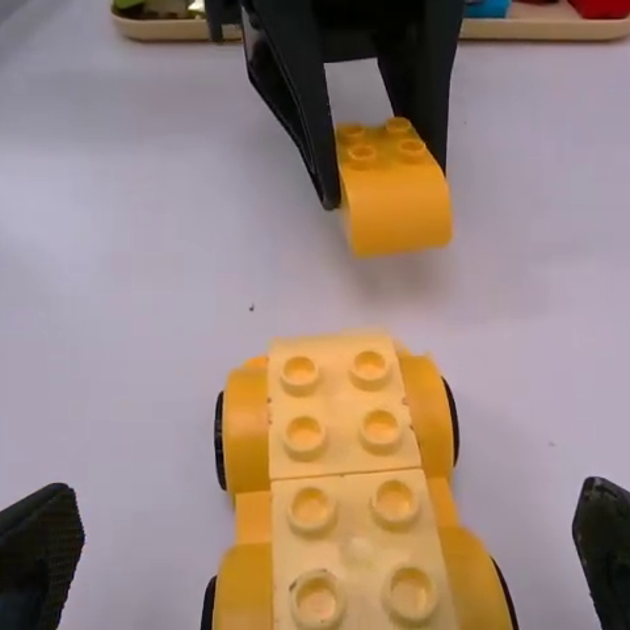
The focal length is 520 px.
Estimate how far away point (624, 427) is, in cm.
15.5
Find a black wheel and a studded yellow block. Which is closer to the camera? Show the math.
Black wheel: pixel (219, 403), depth ≈ 13.1 cm
Studded yellow block: pixel (394, 187), depth ≈ 15.8 cm
Comparison: 13.1 < 15.8
Closer to the camera: black wheel
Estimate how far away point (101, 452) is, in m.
0.152
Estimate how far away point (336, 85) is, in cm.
31.0
